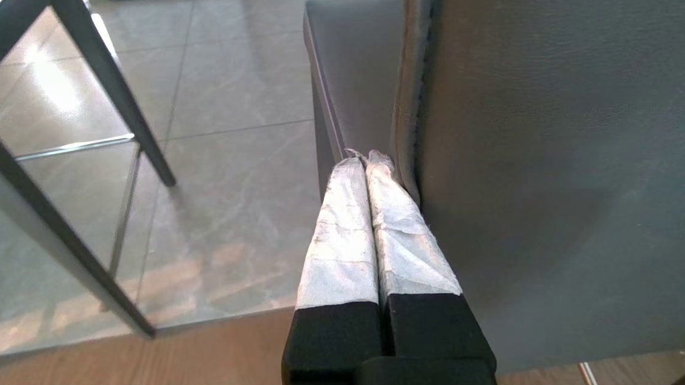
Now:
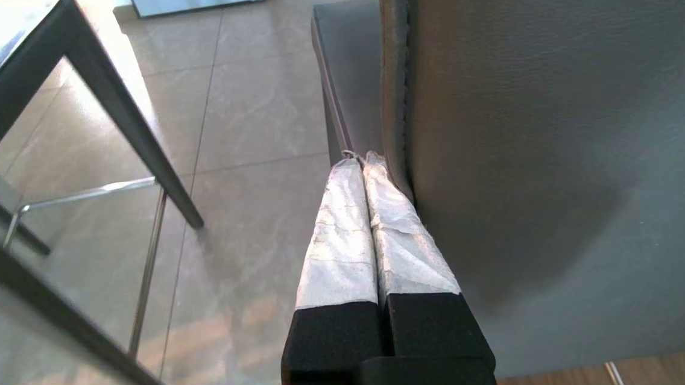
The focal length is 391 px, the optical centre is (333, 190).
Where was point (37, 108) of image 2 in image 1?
[7, 80]
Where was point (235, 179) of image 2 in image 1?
[206, 144]
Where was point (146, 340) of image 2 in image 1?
[121, 281]
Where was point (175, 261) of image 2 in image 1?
[148, 214]
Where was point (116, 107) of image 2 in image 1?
[97, 60]
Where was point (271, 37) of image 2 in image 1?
[242, 21]
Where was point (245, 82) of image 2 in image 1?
[216, 60]
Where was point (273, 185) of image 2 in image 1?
[242, 149]
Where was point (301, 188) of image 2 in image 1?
[268, 152]
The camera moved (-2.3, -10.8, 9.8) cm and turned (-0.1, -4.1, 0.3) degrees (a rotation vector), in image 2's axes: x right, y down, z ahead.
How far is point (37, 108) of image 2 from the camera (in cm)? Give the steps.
In image 1: (7, 80)
Lens distortion: too large to triangulate
Depth by eye: about 148.9 cm
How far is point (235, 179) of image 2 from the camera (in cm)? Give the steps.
In image 1: (206, 144)
Lens distortion: small
Without the rotation = (206, 144) rotated by (0.1, 4.1, -0.3) degrees = (236, 145)
Disparity in y = 145 - 179 = -34 px
Pixels from centre = 145 - 190 = -45 px
Depth = (focal length * move down - pixels from centre * move ahead) / disparity = (391 * (-10.8) - (-45) * 9.8) / (-34) = (-4222.8 - (-441)) / (-34) = -3781.8 / (-34) = 111.2 cm
